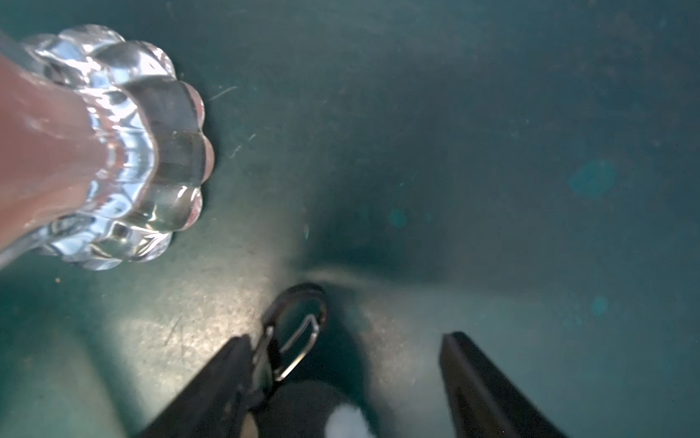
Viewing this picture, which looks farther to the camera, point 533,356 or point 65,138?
point 533,356

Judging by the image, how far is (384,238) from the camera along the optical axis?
0.13 meters

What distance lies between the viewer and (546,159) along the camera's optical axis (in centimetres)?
12.6

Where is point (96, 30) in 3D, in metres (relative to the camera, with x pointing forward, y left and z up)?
(0.095, 0.092, 0.064)

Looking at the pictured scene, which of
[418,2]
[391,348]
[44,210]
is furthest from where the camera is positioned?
[391,348]

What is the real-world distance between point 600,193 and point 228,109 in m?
0.17

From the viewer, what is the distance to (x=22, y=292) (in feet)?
0.41

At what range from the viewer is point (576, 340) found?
13.8cm

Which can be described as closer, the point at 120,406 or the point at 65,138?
the point at 65,138

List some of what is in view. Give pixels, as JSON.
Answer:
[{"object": "penguin", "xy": [307, 420]}]

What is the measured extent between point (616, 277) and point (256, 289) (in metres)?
0.16

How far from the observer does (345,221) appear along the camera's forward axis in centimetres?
12.6

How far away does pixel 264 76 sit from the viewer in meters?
0.12

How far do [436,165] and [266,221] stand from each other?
7.8 cm

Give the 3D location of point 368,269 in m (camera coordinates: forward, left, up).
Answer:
(0.129, -0.008, -0.021)

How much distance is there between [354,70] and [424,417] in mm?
152

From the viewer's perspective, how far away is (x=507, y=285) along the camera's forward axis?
13.3 centimetres

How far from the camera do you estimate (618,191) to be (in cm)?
12.9
